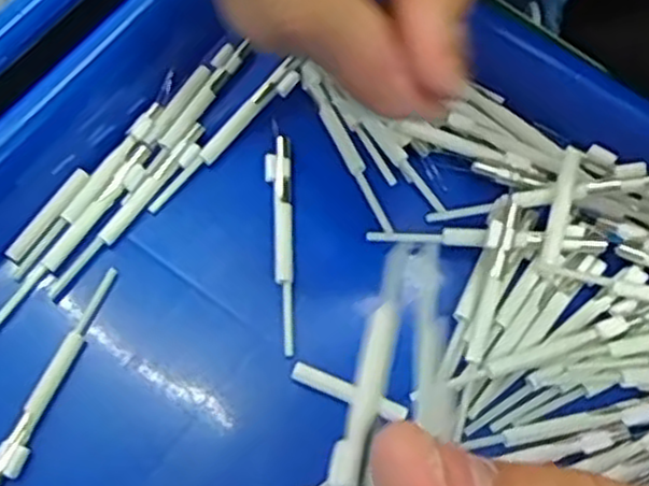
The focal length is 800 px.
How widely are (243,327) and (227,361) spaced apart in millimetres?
11

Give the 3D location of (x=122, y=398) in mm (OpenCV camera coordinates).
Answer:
(-57, 44, 224)

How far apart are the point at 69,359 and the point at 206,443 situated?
1.79 inches

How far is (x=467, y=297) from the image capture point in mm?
234

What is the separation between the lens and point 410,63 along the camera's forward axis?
0.176 meters

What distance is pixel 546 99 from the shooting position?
0.828 ft

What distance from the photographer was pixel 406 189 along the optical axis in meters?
0.251

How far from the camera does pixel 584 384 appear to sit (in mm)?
228

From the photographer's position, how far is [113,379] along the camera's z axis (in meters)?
0.226

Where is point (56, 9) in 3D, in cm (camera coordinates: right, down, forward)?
(-8.1, -7.1, 24.1)

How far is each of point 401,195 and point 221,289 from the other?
6.3cm

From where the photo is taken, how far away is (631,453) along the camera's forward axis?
21.8 cm

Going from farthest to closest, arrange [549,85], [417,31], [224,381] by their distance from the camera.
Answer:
[549,85] → [224,381] → [417,31]

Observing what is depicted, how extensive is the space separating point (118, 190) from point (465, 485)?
0.171 metres

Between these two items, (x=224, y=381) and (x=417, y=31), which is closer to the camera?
(x=417, y=31)

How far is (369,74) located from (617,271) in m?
0.112

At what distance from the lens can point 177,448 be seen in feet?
0.721

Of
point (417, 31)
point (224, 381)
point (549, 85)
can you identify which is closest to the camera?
point (417, 31)

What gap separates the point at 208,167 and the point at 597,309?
126mm

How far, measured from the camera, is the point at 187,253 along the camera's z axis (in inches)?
9.54

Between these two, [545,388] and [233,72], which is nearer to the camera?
[545,388]

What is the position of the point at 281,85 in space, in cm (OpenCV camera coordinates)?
(-1.4, -5.1, 25.7)
